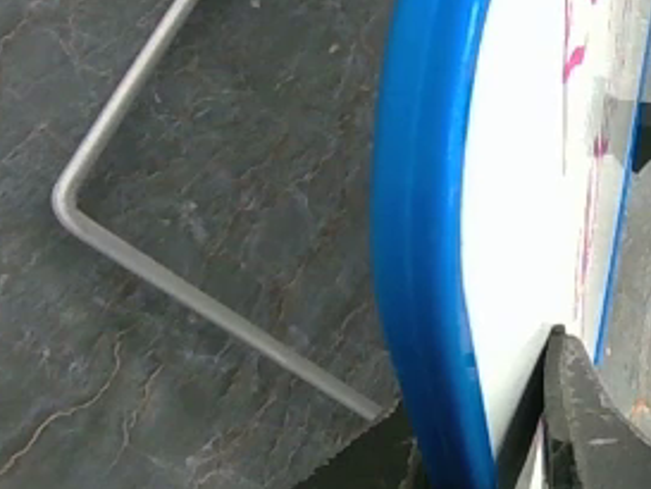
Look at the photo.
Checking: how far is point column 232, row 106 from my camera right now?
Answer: Approx. 9.9 inches
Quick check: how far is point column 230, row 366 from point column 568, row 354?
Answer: Approx. 4.6 inches
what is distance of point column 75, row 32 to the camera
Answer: Approx. 9.1 inches
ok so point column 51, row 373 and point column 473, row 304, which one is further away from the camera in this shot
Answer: Point column 51, row 373
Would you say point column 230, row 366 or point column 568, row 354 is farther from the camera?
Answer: Point column 230, row 366
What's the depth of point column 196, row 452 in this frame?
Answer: Approx. 8.7 inches
